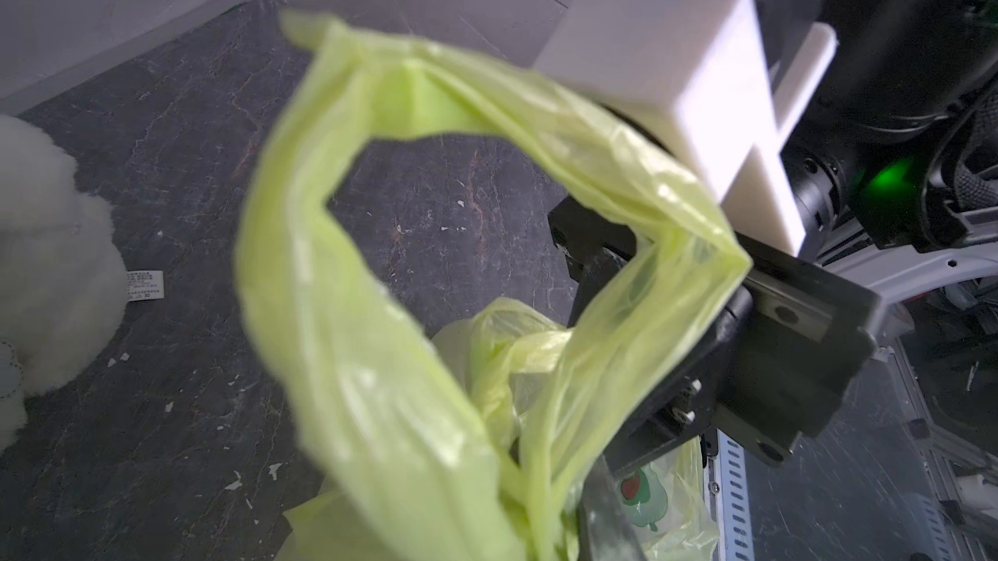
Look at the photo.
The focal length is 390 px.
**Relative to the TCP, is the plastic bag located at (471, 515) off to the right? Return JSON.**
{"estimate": false}

